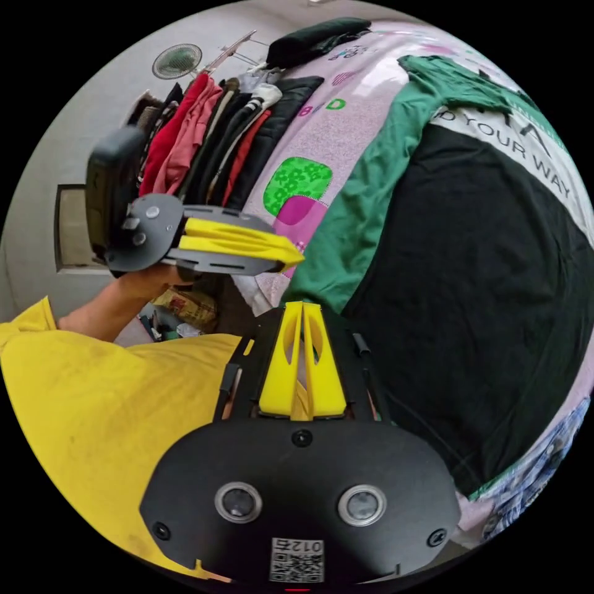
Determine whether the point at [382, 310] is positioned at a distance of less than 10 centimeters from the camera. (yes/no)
No

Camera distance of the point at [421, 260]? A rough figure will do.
19 centimeters

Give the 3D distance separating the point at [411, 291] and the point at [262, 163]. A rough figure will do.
52 centimeters

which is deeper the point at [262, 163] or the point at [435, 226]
The point at [262, 163]

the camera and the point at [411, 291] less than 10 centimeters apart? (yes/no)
No

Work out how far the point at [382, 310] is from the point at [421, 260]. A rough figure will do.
9 centimeters

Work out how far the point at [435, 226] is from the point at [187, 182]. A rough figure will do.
61 centimeters

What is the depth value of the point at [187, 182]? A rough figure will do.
38 centimeters

